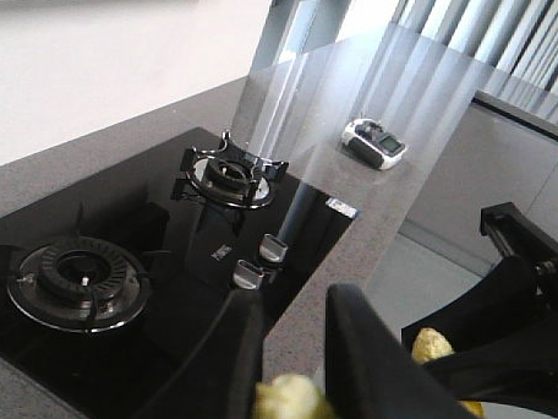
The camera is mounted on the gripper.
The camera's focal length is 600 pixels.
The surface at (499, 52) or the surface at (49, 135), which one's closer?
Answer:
The surface at (49, 135)
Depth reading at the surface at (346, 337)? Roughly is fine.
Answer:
9 cm
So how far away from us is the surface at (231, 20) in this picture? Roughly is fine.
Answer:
142 cm
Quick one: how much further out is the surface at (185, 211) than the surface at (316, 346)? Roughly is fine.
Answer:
15 cm
